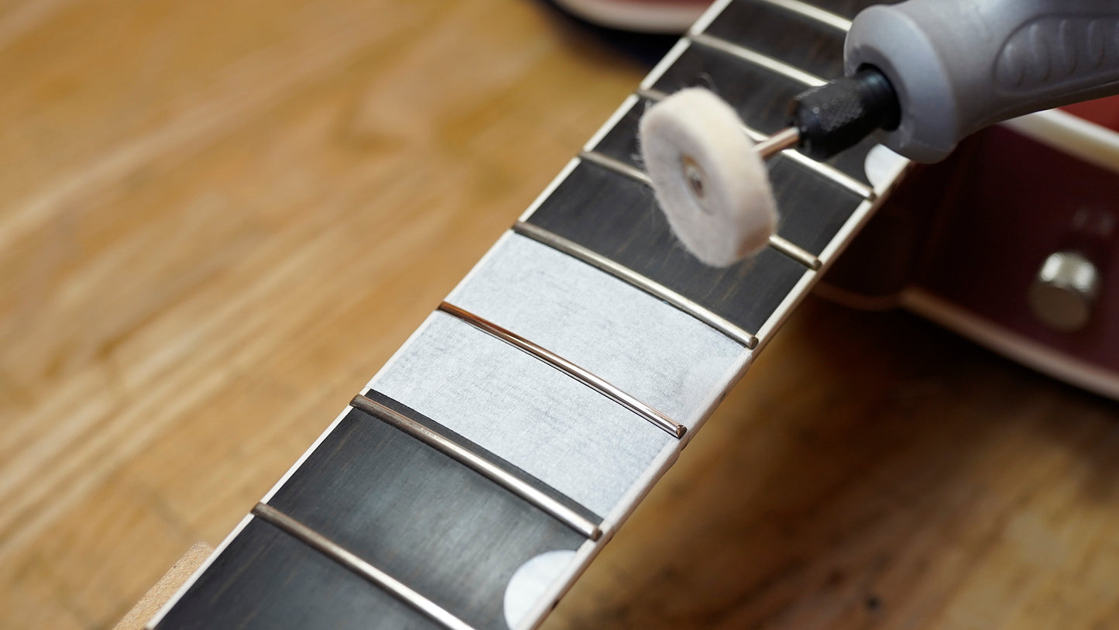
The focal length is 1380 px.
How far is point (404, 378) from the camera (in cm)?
26.1
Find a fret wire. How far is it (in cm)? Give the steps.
Location: (478, 466)
Opposite edges: (355, 396), (601, 535)
Apparent span = sqrt((601 - 355)^2 + (535 - 396)^2) = 283 px
Actual span: about 5.1 cm
Distance from the camera = focal length * actual span / apparent span = 1380 * 5.1 / 283 = 24.9 cm
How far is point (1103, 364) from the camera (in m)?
0.326
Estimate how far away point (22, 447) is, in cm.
33.4
